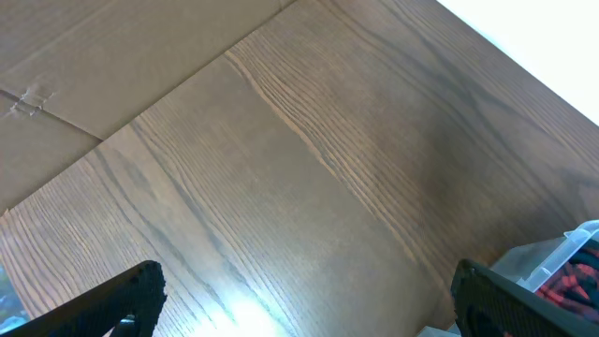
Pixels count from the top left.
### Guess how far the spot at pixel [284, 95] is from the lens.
Approximately 49.0 centimeters.

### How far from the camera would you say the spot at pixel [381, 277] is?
Approximately 40.9 centimeters.

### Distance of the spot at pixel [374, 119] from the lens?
Approximately 47.3 centimeters.

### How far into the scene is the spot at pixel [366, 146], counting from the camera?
Approximately 46.1 centimeters.

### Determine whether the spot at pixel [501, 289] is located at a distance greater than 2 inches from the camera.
Yes.

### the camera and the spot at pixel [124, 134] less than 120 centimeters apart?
Yes.

